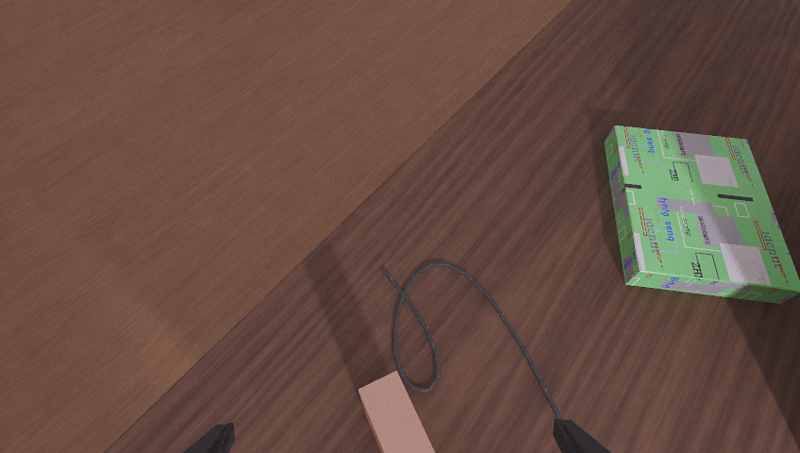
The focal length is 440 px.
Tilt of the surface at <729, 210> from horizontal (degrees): 0
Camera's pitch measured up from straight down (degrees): 32
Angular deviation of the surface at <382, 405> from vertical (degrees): 90
